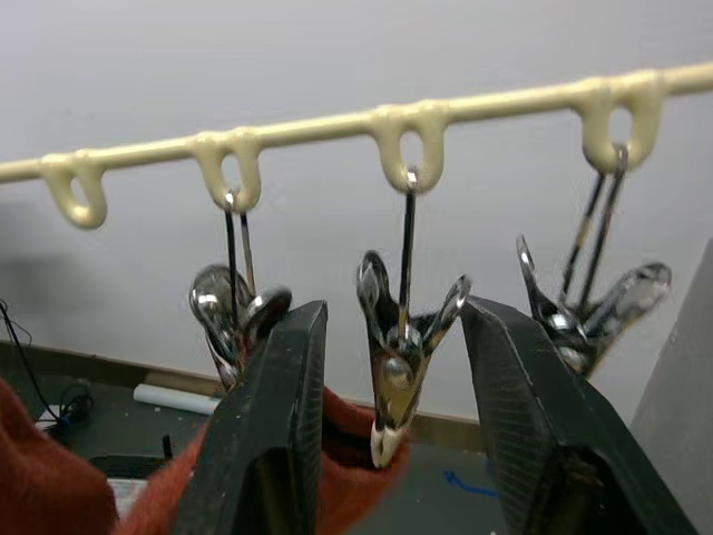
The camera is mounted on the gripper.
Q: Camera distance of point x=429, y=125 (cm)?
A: Around 12.0 centimeters
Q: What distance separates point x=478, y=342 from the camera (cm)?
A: Around 9.3 centimeters
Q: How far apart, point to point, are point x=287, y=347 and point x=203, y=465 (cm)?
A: Around 2.4 centimeters
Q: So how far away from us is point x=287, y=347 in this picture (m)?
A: Around 0.077 meters
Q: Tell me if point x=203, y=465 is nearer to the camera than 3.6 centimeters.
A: No
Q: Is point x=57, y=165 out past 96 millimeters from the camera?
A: Yes
